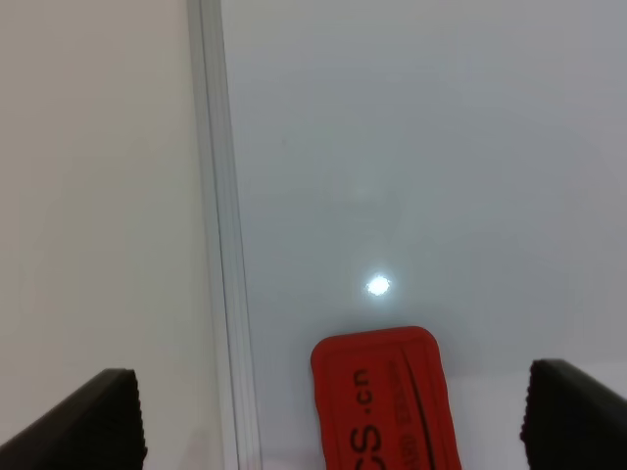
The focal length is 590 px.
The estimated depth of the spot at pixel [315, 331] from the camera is 28 centimetres.
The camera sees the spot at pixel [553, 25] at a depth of 32 centimetres.
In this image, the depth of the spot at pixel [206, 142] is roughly 30 centimetres.
